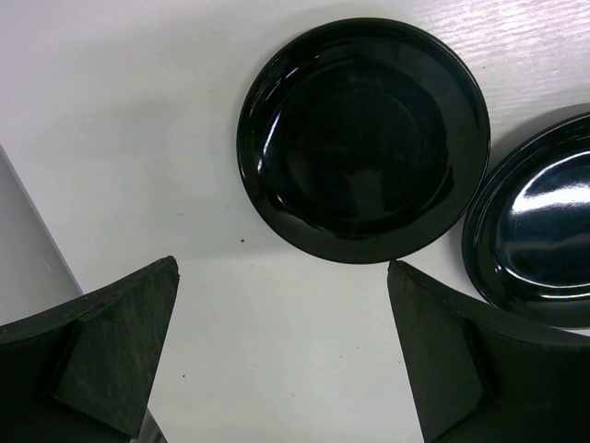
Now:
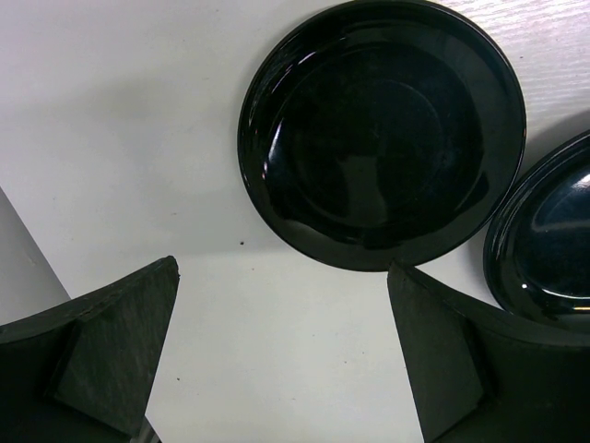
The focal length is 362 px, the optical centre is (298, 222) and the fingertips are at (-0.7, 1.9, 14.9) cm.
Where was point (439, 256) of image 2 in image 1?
[421, 247]
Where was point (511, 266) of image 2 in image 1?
[488, 257]
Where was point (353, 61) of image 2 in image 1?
[336, 73]
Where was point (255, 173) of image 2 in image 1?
[253, 173]
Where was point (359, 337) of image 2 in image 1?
[354, 331]
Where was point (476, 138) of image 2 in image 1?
[448, 139]
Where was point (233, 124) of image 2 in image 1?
[233, 130]
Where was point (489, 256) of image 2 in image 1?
[467, 247]
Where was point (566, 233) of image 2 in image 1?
[538, 226]
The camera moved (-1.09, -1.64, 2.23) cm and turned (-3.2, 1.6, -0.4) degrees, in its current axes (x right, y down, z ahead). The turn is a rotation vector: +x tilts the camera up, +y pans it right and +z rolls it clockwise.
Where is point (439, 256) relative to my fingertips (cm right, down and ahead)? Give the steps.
Same point in image 1: (421, 247)
Lens distortion: small
Without the rotation = (421, 247) rotated by (3.2, -1.6, 0.4) degrees = (409, 227)
Disparity in x = 409 - 439 = -30 px
Pixels from centre = 409 - 298 = 111 px
Depth = (focal length × move right - pixels from centre × move ahead) / disparity = (362 × (-1.09) - 111 × 2.23) / (-30) = (-394.58 - 247.53) / (-30) = -642.11 / (-30) = 21.4 cm
Right of the camera = (x - centre x) × depth / focal length = (439 - 298) × 21.4 / 362 = 8.3 cm
Down from the camera = (y - centre y) × depth / focal length = (256 - 222) × 21.4 / 362 = 2.0 cm
From the fingertips = (right, down, depth) - fingertips = (8.3, 2.0, 21.4) - (-0.7, 1.9, 14.9) = (9.0, 0.1, 6.5) cm
Would closing now pinch that exact spot? no
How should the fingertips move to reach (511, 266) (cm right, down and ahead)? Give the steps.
Same point in image 1: (488, 257)
Lens distortion: small
Without the rotation = (488, 257) rotated by (3.2, -1.6, 0.4) degrees = (474, 238)
Disparity in x = 474 - 511 = -37 px
Pixels from centre = 474 - 298 = 176 px
Depth = (focal length × move right - pixels from centre × move ahead) / disparity = (362 × (-1.09) - 176 × 2.23) / (-37) = (-394.58 - 392.48) / (-37) = -787.06 / (-37) = 21.3 cm
Right of the camera = (x - centre x) × depth / focal length = (511 - 298) × 21.3 / 362 = 12.5 cm
Down from the camera = (y - centre y) × depth / focal length = (266 - 222) × 21.3 / 362 = 2.6 cm
From the fingertips = (right, down, depth) - fingertips = (12.5, 2.6, 21.3) - (-0.7, 1.9, 14.9) = (13.2, 0.7, 6.4) cm
Would closing now pinch that exact spot? no
